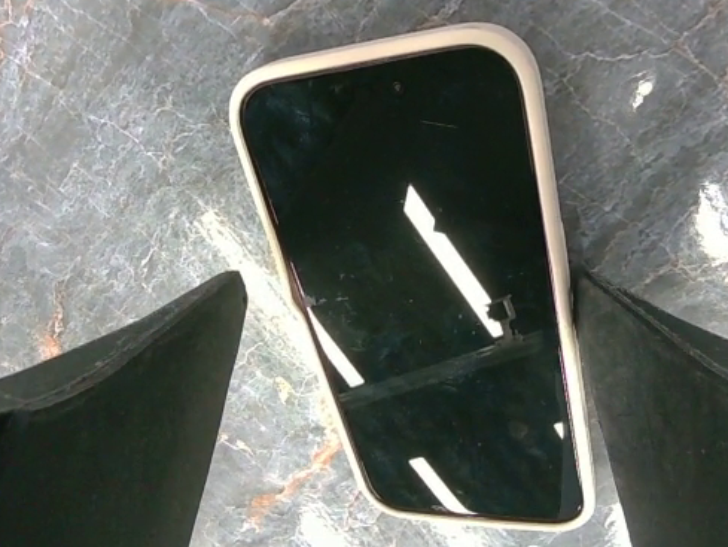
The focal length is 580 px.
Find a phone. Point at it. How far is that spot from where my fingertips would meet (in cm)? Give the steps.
Where the fingertips would meet: at (408, 286), depth: about 14.9 cm
Phone: at (411, 279), depth: about 15.0 cm
Forward = object depth - fingertip depth = 15.0 - 14.9 = 0.1 cm
Right of the fingertips: about 0.1 cm
Down from the fingertips: about -0.2 cm
Distance = sqrt(forward^2 + right^2 + down^2) = sqrt(0.1^2 + 0.1^2 + (-0.2)^2) = 0.2 cm
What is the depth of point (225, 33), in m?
0.146
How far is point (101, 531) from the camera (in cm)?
8.3
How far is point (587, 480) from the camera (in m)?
0.164
